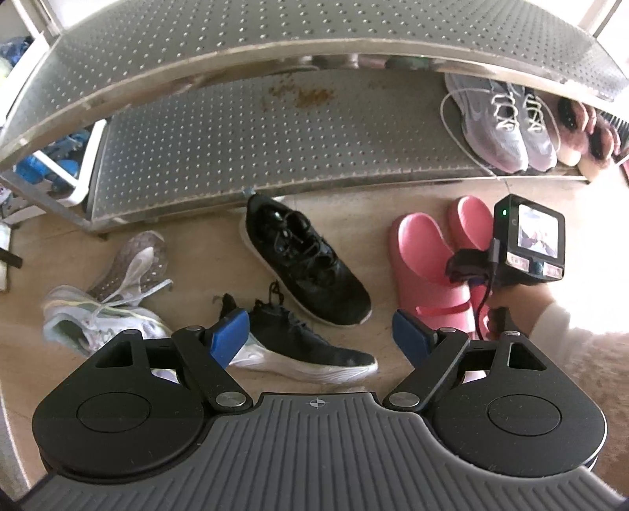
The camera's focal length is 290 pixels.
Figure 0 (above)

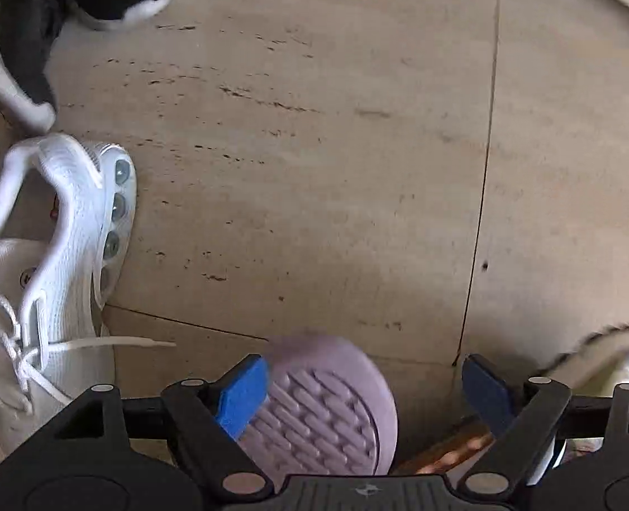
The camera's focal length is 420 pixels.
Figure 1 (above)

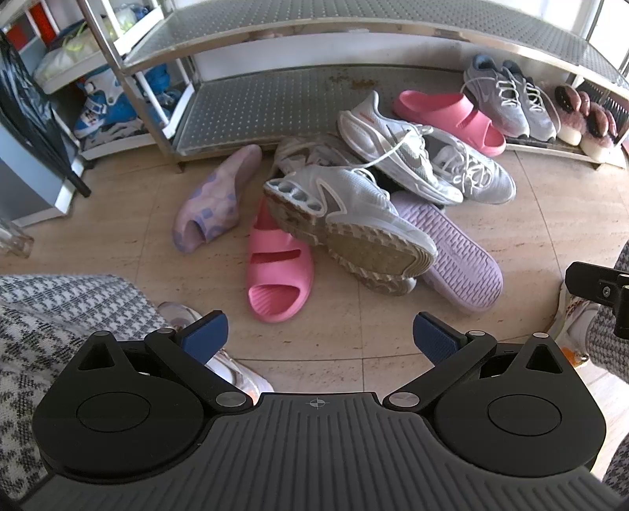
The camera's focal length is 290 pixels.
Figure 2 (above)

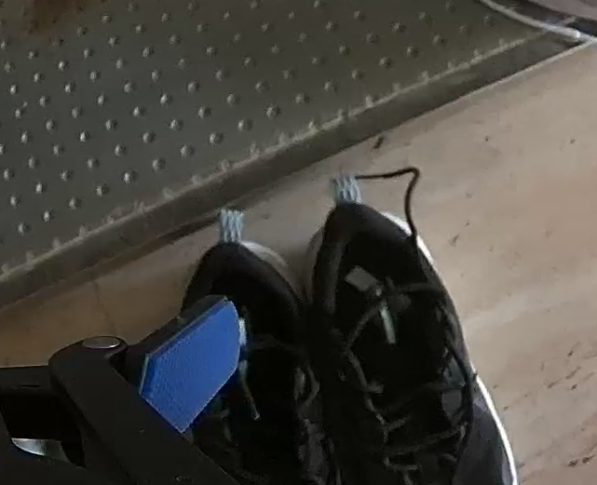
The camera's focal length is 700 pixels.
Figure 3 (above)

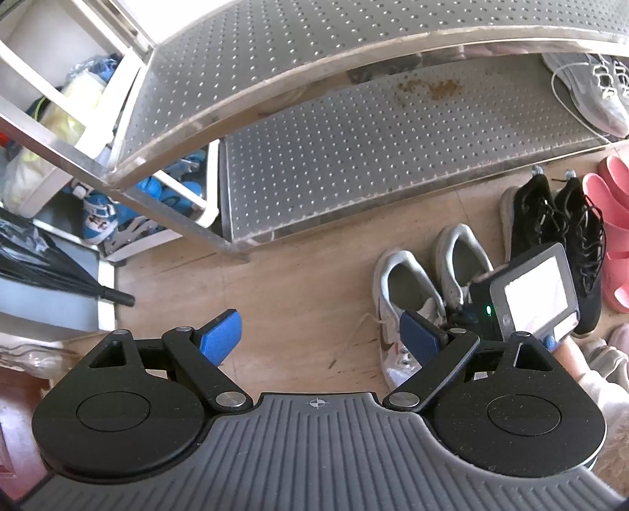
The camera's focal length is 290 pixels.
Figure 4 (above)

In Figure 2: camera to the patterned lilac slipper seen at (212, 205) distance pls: 48 cm or so.
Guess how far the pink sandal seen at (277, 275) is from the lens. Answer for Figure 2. Roughly 46 cm from the viewpoint.
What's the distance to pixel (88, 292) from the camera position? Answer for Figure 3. It's roughly 46 cm from the lens.
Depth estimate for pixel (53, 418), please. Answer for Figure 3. 10 cm or so.
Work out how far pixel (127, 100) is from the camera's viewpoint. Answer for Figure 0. Its depth is about 20 cm.
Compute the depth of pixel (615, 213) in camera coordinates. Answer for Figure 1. Roughly 31 cm from the viewpoint.
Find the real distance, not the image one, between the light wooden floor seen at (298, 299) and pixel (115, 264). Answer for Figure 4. Straight line: 55 cm.
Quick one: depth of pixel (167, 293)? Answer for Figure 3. Maybe 45 cm.
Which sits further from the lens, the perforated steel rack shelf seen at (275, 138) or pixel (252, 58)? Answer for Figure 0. The perforated steel rack shelf seen at (275, 138), by depth.
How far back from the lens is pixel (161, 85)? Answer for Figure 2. 60 cm from the camera.
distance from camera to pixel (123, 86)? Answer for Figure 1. I'd estimate 29 cm.
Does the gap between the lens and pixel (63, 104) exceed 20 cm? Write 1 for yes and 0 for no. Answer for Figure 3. 1
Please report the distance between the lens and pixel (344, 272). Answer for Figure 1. 29 cm.
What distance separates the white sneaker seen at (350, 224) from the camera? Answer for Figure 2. Somewhere near 34 cm.
